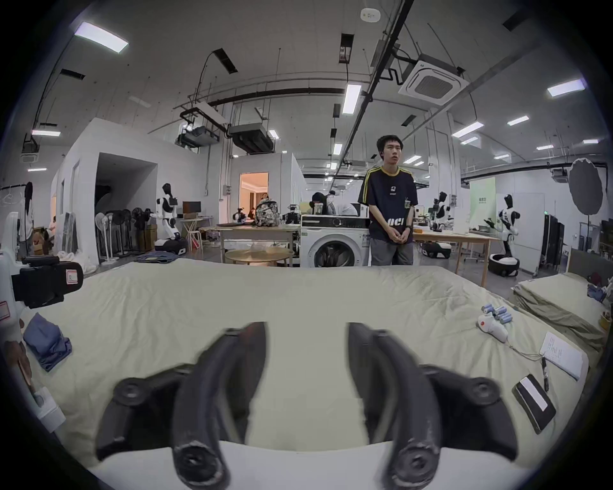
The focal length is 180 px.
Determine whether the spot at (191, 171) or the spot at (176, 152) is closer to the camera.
The spot at (176, 152)
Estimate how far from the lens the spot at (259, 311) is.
0.52 m
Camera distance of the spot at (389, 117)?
5.92 m
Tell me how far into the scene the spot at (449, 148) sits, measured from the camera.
4.66 m
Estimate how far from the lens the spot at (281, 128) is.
7.29 m
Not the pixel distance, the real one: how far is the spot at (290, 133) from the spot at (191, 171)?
4.85 m
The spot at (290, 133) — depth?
7.47 m
